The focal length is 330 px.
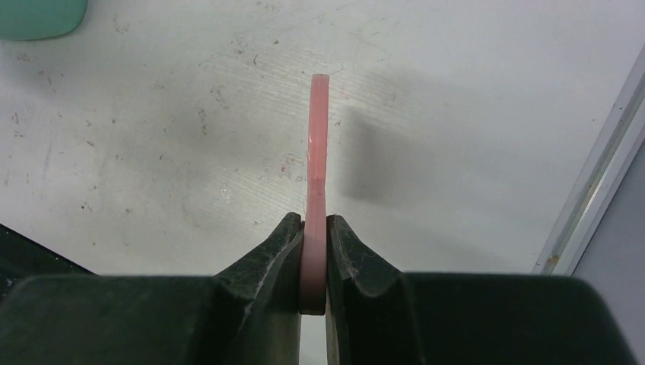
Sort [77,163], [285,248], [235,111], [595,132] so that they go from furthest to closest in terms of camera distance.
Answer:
[77,163] → [235,111] → [595,132] → [285,248]

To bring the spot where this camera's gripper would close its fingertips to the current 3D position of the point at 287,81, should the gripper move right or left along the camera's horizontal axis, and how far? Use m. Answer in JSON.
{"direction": "left", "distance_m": 0.031}

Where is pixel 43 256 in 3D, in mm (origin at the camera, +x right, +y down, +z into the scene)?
(-368, 99, 434)

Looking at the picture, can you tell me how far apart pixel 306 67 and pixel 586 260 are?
0.32 metres

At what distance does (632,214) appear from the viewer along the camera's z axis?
279 mm

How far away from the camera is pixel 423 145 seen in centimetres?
31.5

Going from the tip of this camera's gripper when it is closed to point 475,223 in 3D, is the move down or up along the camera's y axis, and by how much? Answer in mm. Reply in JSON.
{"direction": "down", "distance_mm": 21}

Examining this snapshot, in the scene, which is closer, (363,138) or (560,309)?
(560,309)

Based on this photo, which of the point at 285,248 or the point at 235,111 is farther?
the point at 235,111

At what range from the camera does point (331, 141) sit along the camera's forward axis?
0.33 meters

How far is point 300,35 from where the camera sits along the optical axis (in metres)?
0.33

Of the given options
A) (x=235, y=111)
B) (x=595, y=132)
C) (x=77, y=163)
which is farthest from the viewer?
(x=77, y=163)

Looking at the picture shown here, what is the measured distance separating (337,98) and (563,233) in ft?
0.81

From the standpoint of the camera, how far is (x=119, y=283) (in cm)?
3.2

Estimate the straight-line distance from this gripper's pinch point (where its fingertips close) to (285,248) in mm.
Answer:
49

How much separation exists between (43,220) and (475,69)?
21.38 inches

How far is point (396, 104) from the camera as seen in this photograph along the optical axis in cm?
31.7

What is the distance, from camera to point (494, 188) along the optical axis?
303 millimetres

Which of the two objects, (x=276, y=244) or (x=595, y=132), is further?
(x=595, y=132)

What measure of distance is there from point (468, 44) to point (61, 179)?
19.50 inches

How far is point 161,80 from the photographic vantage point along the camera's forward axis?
373 millimetres

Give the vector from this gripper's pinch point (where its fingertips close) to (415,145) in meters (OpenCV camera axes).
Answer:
(0.094, -0.053, 0.167)

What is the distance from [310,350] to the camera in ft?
1.18

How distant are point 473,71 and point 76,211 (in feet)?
1.59

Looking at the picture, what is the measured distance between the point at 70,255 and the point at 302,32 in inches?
15.89

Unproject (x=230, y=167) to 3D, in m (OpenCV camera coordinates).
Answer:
(-0.098, -0.016, 0.362)

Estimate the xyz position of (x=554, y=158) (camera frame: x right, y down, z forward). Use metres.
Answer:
(0.209, -0.021, 0.290)
